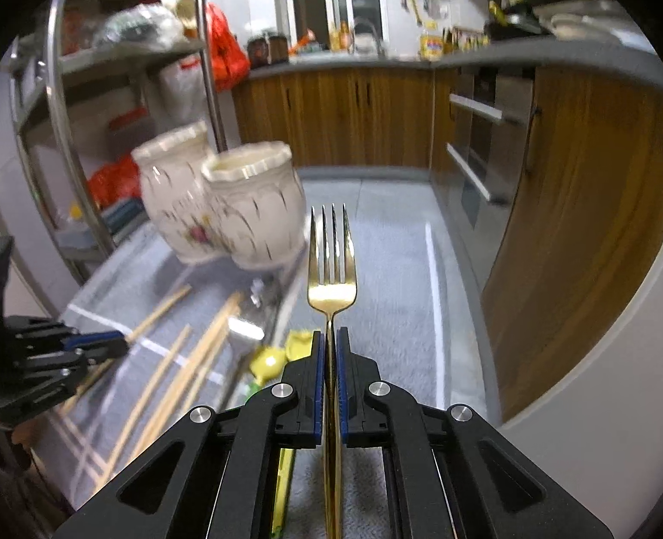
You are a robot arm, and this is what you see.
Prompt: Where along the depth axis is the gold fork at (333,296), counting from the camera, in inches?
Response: ~5.5 inches

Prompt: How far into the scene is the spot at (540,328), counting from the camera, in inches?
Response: ~14.3 inches

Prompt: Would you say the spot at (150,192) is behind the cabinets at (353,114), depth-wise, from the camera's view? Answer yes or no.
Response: no

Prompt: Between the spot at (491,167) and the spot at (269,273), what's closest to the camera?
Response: the spot at (269,273)

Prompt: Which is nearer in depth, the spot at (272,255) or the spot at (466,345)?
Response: the spot at (272,255)

